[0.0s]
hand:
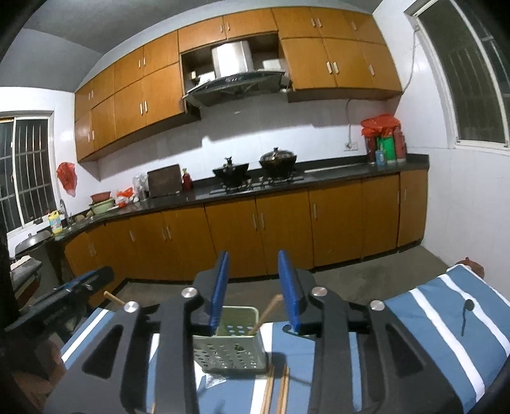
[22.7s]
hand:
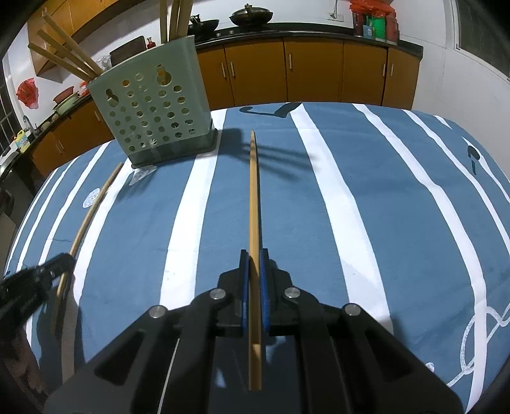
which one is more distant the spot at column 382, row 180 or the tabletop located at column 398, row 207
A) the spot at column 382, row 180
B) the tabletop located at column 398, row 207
A)
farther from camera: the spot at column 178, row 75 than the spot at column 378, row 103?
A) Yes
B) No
B)
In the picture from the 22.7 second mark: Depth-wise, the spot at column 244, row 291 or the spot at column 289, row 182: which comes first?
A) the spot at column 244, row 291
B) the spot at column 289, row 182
A)
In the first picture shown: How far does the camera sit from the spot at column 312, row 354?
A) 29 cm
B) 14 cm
A)
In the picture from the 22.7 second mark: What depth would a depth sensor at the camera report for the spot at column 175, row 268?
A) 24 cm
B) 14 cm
B)
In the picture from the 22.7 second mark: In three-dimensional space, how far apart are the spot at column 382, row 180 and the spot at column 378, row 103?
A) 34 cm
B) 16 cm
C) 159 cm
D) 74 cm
C)
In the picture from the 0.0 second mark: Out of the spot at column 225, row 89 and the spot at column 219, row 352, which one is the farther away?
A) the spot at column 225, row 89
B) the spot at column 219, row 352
A)
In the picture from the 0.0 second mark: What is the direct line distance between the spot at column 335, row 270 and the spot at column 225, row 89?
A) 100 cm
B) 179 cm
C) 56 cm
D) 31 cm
B)
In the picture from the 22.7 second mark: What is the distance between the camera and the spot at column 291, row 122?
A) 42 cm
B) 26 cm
B)
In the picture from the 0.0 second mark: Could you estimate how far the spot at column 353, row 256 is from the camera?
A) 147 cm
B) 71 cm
A)
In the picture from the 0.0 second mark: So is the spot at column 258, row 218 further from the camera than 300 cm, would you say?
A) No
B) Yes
A)
